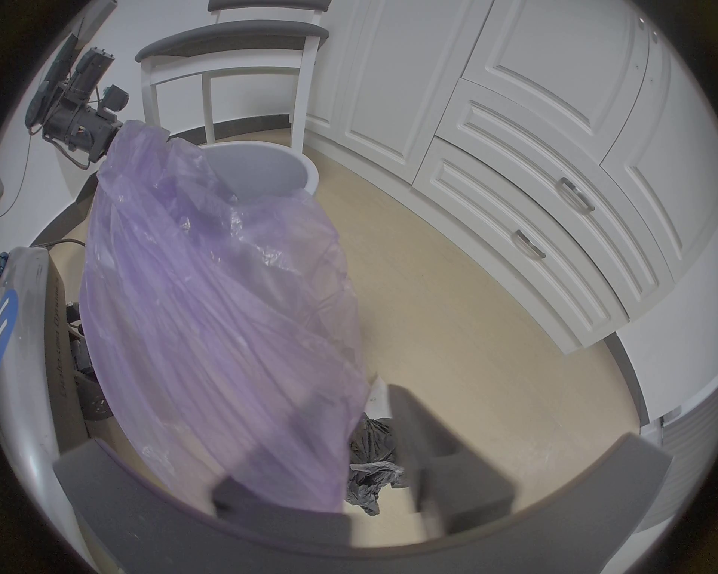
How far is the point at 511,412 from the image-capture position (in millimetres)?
311

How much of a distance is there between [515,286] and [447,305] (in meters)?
0.293

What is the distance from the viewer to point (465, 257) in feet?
1.892

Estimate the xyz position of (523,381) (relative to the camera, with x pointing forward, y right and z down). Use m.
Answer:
(0.362, 0.408, 0.232)

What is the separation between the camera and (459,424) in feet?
0.924

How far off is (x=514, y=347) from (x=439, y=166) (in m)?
0.551

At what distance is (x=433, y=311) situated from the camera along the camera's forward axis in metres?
0.417

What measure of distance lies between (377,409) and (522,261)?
0.550 metres

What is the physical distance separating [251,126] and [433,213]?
1.121m

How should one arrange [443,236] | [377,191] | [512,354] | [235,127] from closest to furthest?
[512,354] → [443,236] → [377,191] → [235,127]

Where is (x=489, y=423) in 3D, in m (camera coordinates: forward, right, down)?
(0.291, 0.259, 0.269)

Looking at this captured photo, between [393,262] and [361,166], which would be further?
[361,166]

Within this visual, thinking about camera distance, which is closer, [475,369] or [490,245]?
[475,369]

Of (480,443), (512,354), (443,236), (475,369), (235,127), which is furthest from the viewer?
(235,127)

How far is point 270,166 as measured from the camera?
21.6 cm

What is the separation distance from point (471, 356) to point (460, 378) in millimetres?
62

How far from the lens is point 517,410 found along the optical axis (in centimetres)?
31.5

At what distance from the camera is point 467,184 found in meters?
0.467

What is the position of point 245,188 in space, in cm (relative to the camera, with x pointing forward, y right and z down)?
(24.1, -16.7, -14.6)

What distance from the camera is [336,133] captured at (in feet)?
2.185

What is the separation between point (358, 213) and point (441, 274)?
0.299 m

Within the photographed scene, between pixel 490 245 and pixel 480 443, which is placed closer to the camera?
pixel 480 443

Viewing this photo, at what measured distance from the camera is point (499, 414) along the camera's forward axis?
30.4cm
